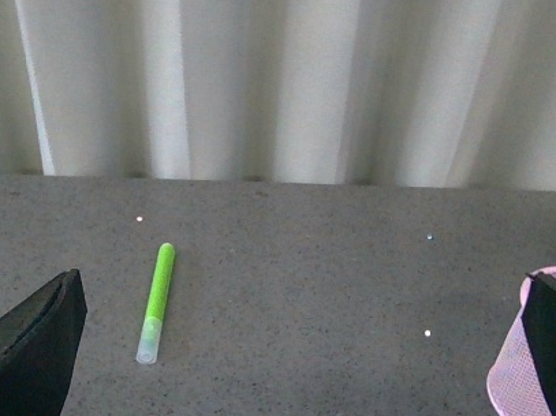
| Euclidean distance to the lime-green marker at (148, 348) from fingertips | 36.3 cm |
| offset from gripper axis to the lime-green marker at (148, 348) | 8.9 cm left, 26.5 cm down |
